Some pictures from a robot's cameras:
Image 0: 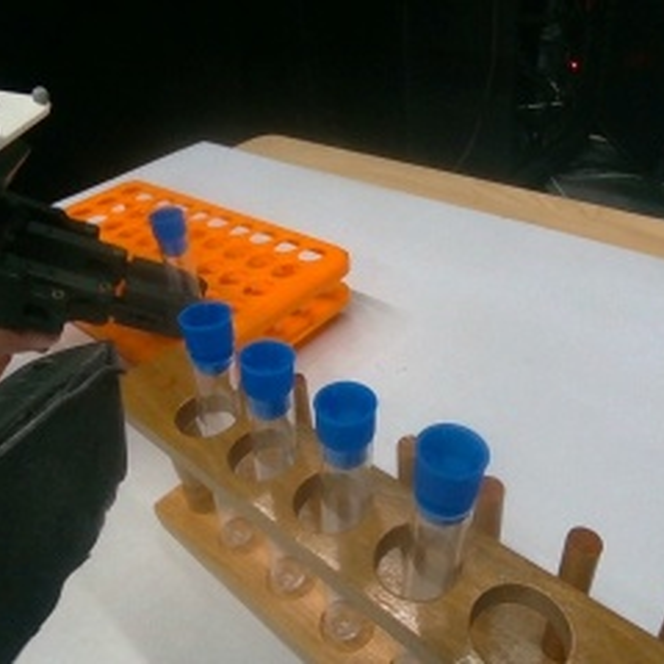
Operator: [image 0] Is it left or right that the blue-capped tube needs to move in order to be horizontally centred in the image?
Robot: left
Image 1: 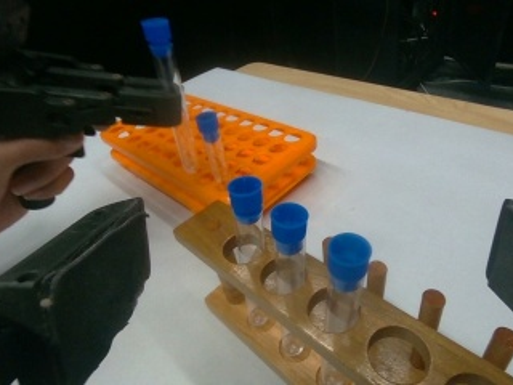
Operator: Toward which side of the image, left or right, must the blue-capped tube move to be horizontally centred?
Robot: right
